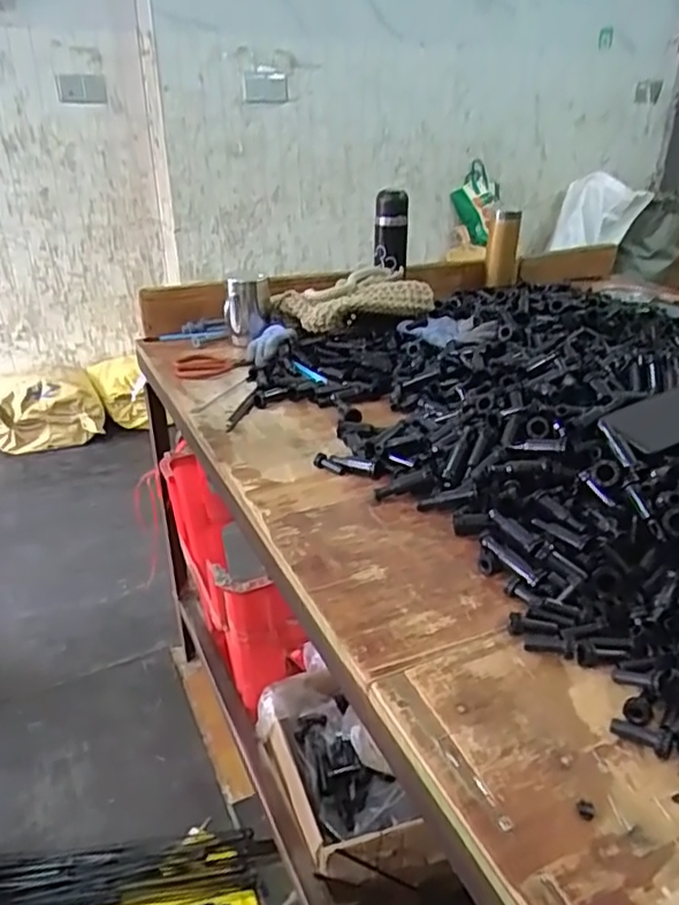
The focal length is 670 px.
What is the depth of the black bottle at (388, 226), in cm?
127.4
